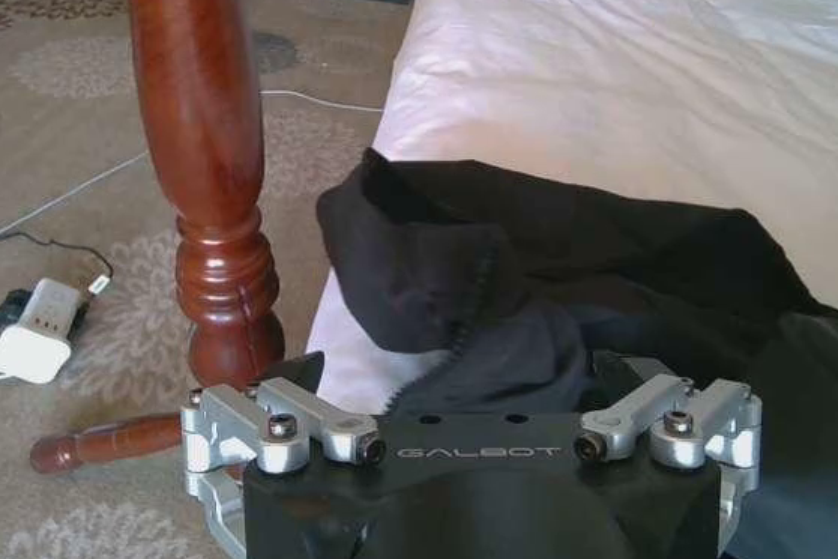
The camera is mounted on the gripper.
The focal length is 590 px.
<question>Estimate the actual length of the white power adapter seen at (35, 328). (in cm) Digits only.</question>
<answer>18.3</answer>
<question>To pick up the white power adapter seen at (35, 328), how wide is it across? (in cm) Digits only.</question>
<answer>9.9</answer>
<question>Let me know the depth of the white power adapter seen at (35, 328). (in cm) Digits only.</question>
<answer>95.9</answer>
